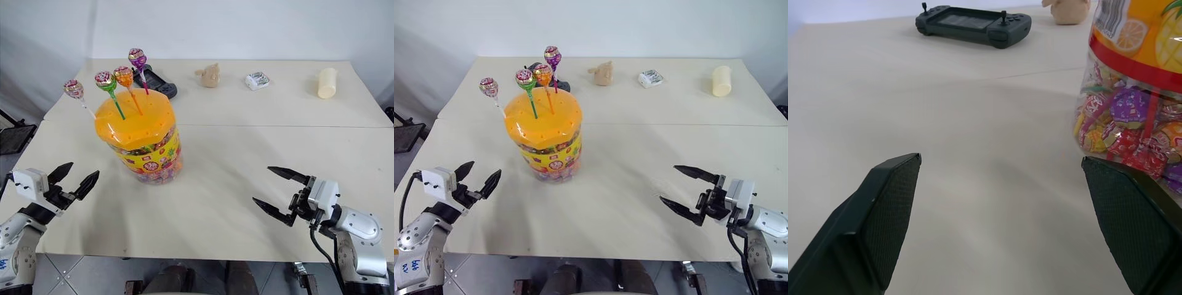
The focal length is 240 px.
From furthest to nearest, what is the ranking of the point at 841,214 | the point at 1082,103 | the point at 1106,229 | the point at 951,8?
1. the point at 951,8
2. the point at 1082,103
3. the point at 1106,229
4. the point at 841,214

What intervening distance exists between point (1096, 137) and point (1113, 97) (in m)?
0.031

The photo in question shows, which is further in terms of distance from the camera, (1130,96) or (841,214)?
(1130,96)

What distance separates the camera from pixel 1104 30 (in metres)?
0.143

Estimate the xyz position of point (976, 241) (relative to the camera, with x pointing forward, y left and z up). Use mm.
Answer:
(138, 4, -53)

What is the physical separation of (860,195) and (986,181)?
0.115 metres

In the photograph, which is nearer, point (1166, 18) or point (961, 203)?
point (1166, 18)

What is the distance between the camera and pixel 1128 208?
7.0 centimetres

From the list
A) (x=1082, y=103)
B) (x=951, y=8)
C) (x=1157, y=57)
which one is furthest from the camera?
(x=951, y=8)

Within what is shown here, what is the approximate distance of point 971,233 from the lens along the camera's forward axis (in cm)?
14.2

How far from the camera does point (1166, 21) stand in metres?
0.109

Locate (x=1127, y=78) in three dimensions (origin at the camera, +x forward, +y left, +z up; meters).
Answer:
(0.138, -0.082, 0.040)

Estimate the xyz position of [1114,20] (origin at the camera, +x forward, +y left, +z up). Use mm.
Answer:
(134, -73, 72)

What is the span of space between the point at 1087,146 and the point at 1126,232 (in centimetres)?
11.9

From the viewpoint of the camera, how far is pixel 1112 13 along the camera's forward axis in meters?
0.135

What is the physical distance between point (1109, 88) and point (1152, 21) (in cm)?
4.6

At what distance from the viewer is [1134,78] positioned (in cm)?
13.2

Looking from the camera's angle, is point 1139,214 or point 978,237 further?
point 978,237

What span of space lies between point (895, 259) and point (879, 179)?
26mm

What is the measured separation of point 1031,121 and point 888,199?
178 millimetres

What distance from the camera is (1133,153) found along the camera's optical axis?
15.0 centimetres

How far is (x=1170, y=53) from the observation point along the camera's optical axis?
0.112 meters

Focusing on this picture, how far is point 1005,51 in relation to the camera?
369 mm
